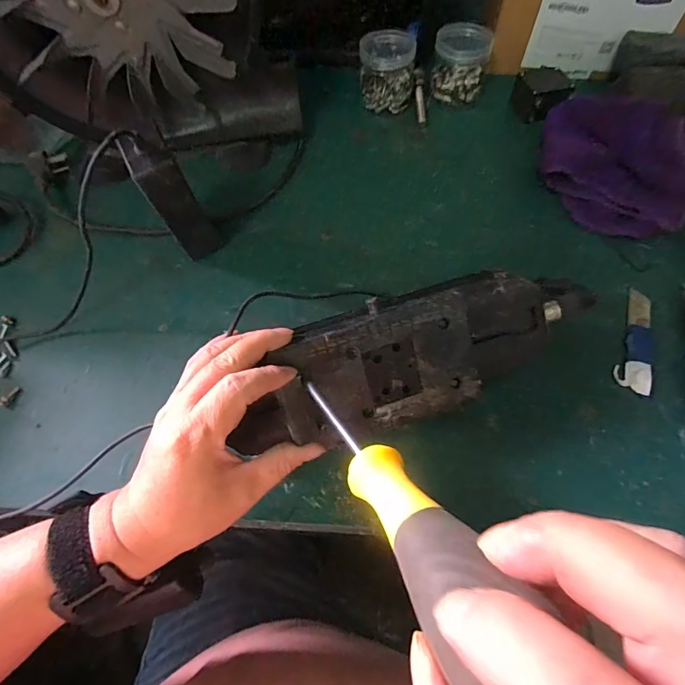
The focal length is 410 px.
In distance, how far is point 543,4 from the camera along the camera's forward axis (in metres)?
0.463

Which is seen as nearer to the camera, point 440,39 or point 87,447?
point 87,447

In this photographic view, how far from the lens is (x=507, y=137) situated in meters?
0.473

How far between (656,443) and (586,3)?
47.0cm

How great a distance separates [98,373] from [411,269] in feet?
0.958

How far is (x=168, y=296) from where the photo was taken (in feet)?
1.259

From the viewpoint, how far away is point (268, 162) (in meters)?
0.470

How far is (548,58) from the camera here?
503 millimetres

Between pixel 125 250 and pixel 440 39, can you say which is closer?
pixel 125 250

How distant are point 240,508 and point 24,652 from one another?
14.9 centimetres

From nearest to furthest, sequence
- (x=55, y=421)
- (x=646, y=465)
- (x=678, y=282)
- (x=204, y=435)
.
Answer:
(x=204, y=435) < (x=646, y=465) < (x=55, y=421) < (x=678, y=282)

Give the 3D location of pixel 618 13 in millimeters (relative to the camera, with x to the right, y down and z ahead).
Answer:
(304, -362, 455)

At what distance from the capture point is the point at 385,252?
0.403 metres

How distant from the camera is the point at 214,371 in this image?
0.234m

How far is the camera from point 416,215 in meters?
0.421

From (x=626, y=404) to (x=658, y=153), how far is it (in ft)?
0.794

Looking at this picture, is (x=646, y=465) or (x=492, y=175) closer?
(x=646, y=465)

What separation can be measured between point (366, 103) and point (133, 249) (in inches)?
12.67

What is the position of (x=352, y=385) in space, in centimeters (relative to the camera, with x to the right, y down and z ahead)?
(0.6, 2.8, 27.4)

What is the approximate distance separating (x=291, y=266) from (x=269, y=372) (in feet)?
0.600

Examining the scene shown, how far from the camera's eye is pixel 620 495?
29.6cm

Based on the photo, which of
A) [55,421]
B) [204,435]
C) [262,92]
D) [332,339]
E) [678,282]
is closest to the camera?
[204,435]

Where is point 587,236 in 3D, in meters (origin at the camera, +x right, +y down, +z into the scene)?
(0.237, -0.103, 0.400)
